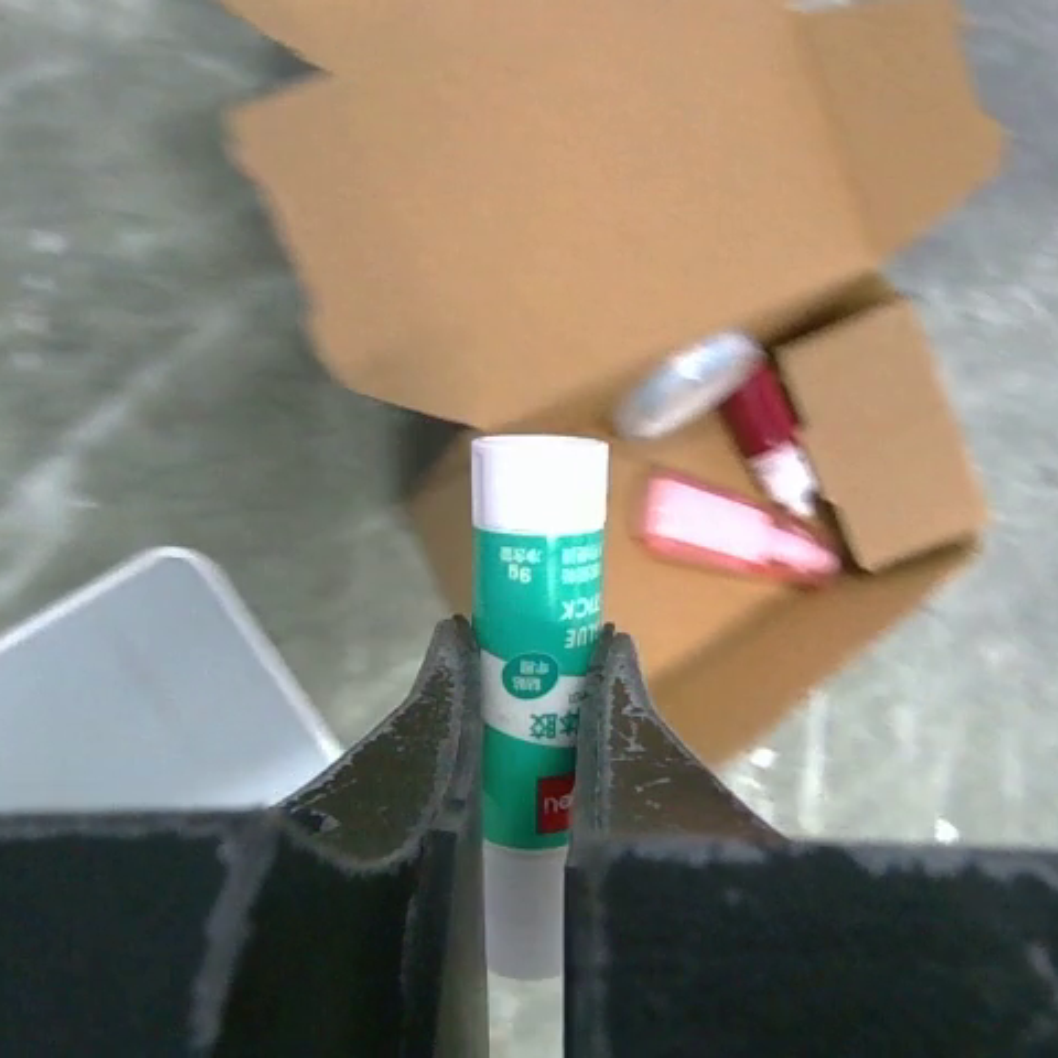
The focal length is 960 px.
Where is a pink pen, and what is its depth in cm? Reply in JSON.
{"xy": [715, 530], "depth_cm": 31.2}
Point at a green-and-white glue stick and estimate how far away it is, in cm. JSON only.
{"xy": [538, 474], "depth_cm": 12.8}
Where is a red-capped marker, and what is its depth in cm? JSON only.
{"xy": [761, 417], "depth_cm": 32.7}
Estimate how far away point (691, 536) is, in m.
0.305
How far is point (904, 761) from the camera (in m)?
0.376
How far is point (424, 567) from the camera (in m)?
0.269
